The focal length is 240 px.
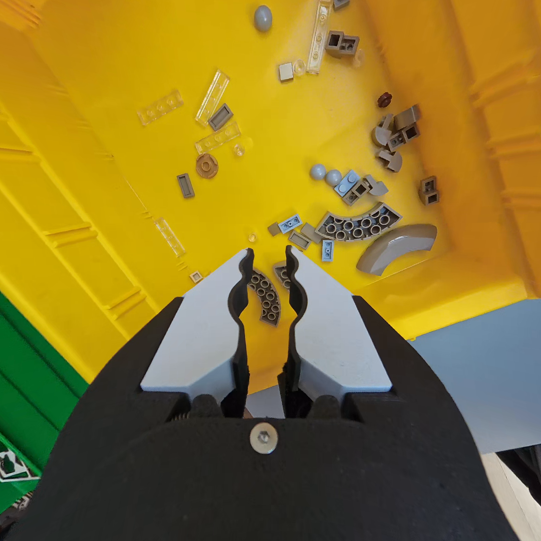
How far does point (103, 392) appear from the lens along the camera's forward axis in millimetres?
63

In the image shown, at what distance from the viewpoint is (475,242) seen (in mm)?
141

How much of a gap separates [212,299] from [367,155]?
133 mm

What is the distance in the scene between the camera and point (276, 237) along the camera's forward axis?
0.180 metres

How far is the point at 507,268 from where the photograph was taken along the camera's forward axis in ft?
0.415

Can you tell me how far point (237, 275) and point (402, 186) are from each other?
0.413 feet

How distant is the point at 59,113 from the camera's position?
15.4cm

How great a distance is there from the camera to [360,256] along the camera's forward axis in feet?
0.578

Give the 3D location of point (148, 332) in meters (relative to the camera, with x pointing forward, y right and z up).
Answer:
(0.080, -0.041, -0.021)

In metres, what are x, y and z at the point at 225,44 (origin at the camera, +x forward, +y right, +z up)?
(0.144, -0.027, 0.135)

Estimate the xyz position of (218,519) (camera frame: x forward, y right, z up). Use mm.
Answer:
(40, -9, -42)

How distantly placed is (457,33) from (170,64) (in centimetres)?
15.2

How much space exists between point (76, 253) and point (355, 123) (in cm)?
17.8

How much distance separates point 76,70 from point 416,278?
10.46 inches

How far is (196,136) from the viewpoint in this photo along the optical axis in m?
0.164

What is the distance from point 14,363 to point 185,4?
275mm

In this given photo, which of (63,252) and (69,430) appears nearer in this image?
(69,430)

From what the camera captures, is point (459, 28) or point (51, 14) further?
point (51, 14)

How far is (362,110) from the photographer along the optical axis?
146mm

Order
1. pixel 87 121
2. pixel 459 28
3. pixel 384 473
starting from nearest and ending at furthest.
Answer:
1. pixel 384 473
2. pixel 459 28
3. pixel 87 121

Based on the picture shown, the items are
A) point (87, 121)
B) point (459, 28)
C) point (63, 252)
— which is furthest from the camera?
point (87, 121)

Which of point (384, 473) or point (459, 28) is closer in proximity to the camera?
point (384, 473)

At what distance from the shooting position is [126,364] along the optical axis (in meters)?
0.070
